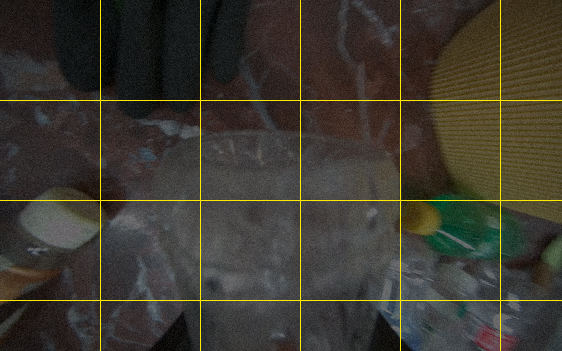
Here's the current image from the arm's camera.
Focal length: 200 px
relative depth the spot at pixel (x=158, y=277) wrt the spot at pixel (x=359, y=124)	-1.7 inches
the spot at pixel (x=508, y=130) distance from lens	6.8 inches
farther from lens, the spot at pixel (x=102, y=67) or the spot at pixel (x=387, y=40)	the spot at pixel (x=387, y=40)
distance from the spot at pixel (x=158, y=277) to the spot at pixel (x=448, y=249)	11.0 inches
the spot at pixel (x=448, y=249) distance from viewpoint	8.2 inches
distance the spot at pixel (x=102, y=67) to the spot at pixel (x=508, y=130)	12.2 inches
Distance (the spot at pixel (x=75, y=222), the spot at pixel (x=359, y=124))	8.7 inches
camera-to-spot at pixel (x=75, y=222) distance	4.2 inches
